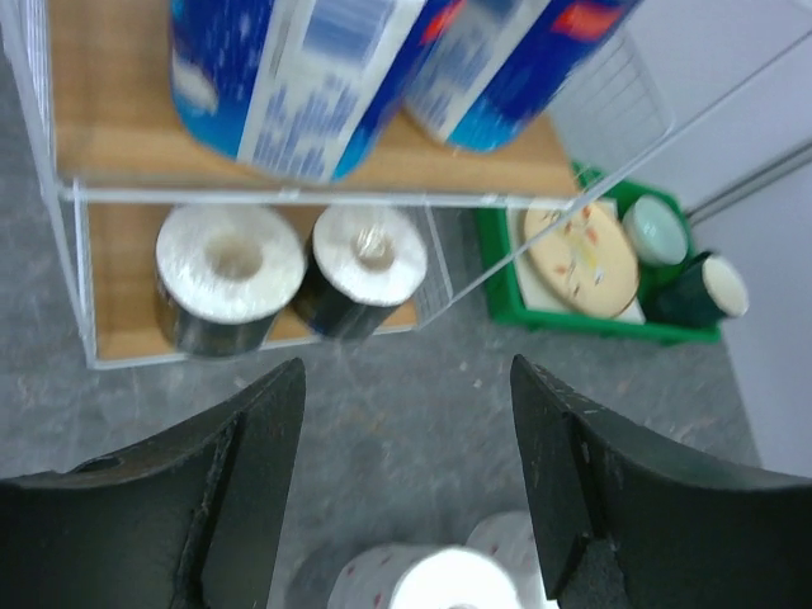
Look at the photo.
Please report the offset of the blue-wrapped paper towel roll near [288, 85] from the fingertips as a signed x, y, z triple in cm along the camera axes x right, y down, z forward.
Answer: (-4.3, -9.8, 2.9)
